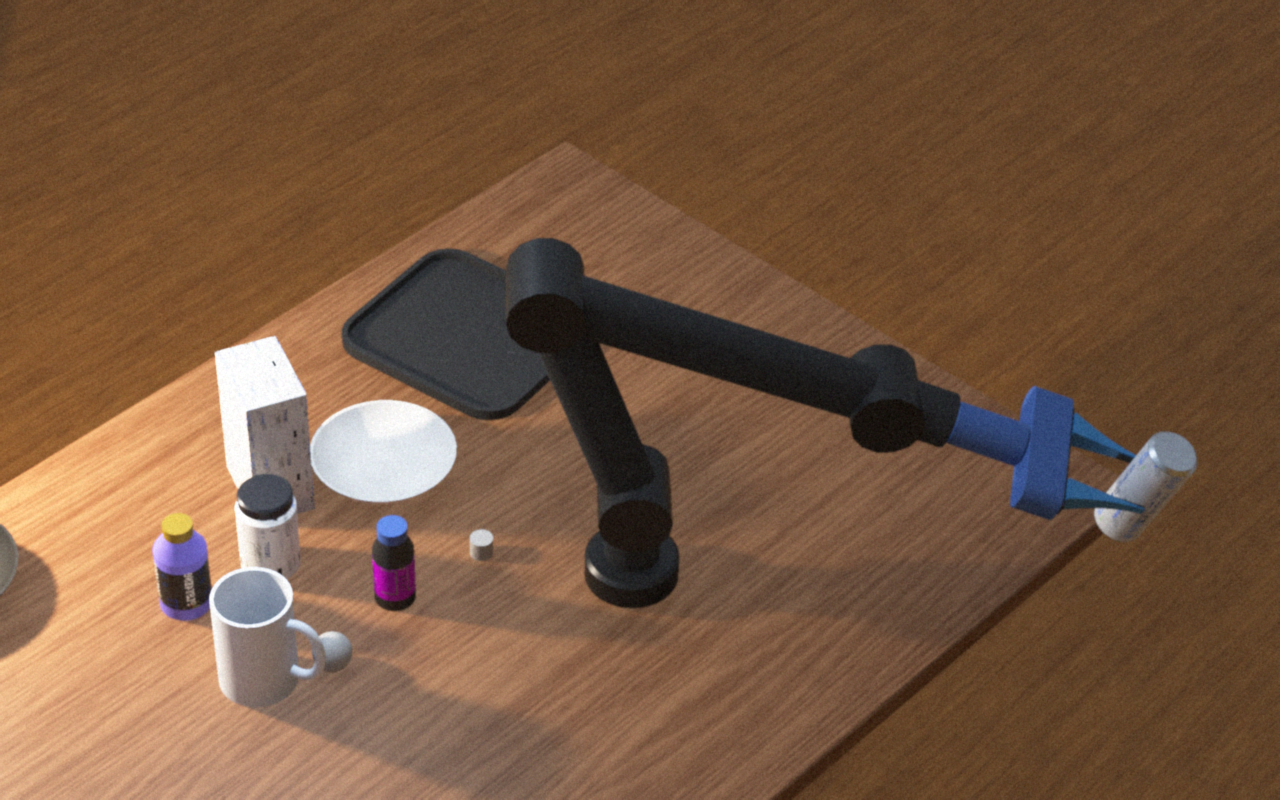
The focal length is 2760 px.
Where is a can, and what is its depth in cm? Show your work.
Pixel: (1148, 485)
Edge pixels: (1125, 469), (1165, 504)
Size in pixels = sqrt((1165 - 1125)^2 + (504 - 469)^2) = 53 px
Physical size ≈ 5.2 cm
Distance = focal length * physical size / size in pixels = 2760 * 5.2 / 53 = 270.8 cm
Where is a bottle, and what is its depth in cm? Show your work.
Pixel: (182, 569)
Edge pixels: (156, 570), (208, 563)
Size in pixels = sqrt((208 - 156)^2 + (570 - 563)^2) = 52 px
Physical size ≈ 5.1 cm
Distance = focal length * physical size / size in pixels = 2760 * 5.1 / 52 = 270.7 cm
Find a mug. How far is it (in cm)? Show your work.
Pixel: (259, 638)
Edge pixels: (221, 578), (288, 695)
Size in pixels = sqrt((288 - 221)^2 + (695 - 578)^2) = 135 px
Physical size ≈ 13.4 cm
Distance = focal length * physical size / size in pixels = 2760 * 13.4 / 135 = 274.0 cm
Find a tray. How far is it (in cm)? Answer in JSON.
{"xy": [448, 336], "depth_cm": 308.6}
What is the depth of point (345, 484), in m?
2.904
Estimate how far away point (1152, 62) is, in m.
4.706
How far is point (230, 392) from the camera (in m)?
2.799
